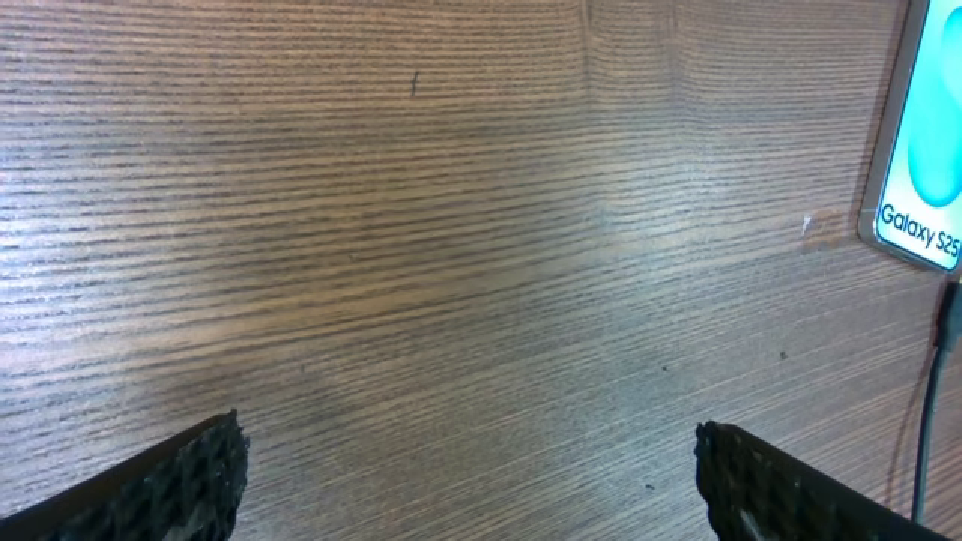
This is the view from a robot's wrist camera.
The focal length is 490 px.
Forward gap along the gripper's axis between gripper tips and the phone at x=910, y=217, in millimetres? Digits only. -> 137
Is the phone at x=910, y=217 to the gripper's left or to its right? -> right
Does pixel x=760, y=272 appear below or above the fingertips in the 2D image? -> above
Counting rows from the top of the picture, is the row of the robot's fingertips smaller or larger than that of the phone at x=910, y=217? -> larger
